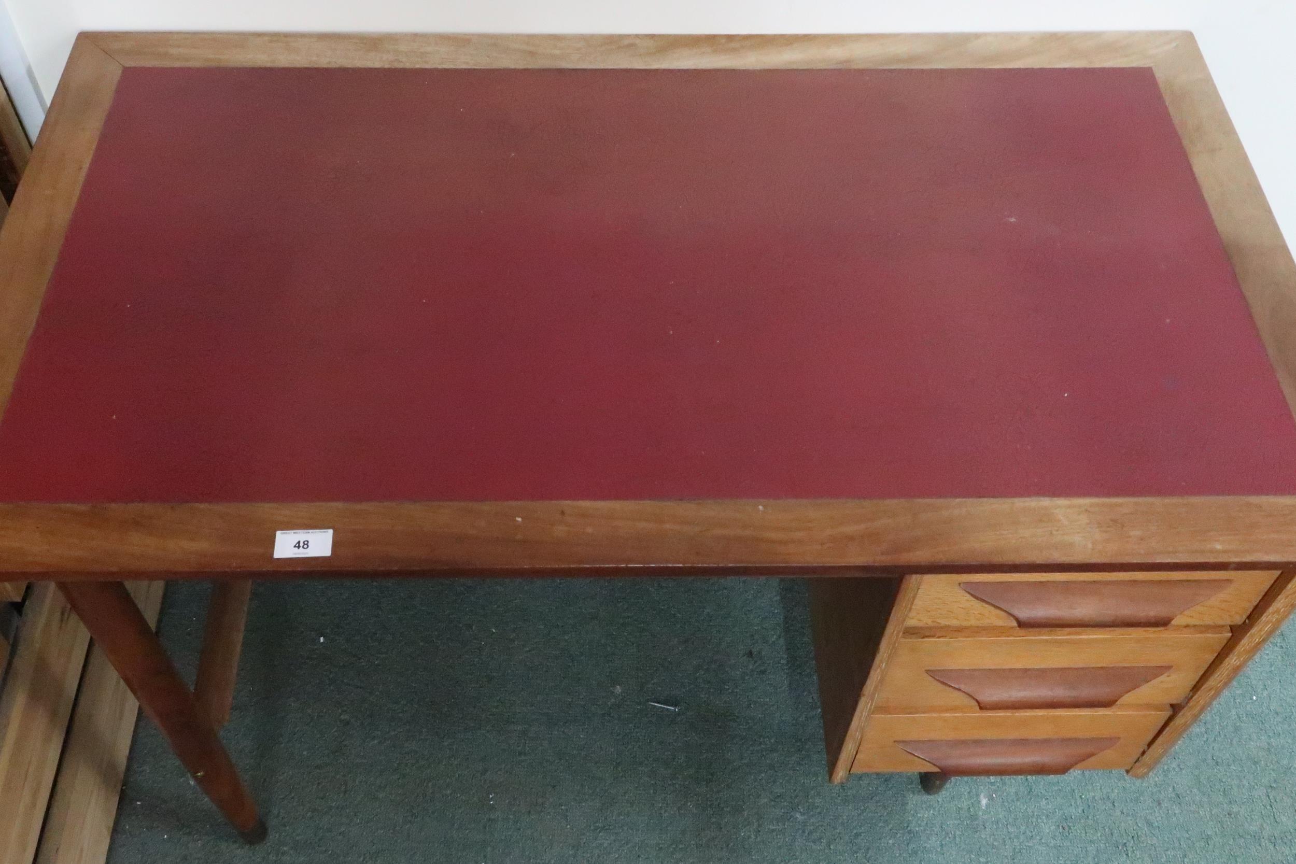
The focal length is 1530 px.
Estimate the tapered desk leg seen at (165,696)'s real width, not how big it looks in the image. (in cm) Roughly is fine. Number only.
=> 5
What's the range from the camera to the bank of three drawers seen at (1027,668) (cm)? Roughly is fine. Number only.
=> 152
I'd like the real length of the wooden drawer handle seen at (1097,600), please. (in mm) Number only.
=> 244
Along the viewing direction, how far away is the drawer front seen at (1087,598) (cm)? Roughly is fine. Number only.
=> 141
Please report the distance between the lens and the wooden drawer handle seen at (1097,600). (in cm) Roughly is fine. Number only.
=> 141
